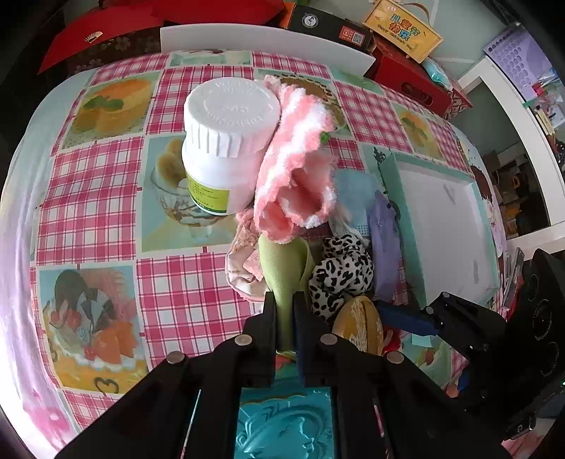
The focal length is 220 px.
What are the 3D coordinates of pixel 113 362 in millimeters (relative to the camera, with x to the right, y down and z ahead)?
(-138, 98, 117)

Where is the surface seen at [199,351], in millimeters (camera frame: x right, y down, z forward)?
(-65, 86, 147)

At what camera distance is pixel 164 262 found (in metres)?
0.153

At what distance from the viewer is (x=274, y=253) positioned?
0.422 ft

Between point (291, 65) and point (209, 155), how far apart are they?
0.263 m

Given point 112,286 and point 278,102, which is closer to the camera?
point 278,102

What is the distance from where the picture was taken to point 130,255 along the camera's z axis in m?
0.144

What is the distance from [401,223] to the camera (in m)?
0.211

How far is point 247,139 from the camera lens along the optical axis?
0.089 meters

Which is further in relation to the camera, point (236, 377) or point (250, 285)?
point (250, 285)

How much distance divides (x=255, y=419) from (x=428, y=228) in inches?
11.24

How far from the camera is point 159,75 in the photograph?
6.96 inches

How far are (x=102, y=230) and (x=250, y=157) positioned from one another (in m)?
0.144

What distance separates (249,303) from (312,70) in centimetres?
32.5

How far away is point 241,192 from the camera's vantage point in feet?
0.451

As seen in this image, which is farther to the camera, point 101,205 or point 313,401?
point 101,205

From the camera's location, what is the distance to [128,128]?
0.158 meters

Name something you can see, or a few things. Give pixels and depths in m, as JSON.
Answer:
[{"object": "leopard-print scrunchie", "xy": [340, 272], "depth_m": 0.133}, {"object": "white bottle", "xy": [226, 141], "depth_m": 0.086}, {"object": "checked tablecloth", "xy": [105, 197], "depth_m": 0.141}, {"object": "green cloth", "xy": [282, 272], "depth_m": 0.124}, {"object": "teal-rimmed white box", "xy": [441, 226], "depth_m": 0.254}, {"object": "pink-and-white fluffy sock", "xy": [300, 159], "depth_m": 0.084}]
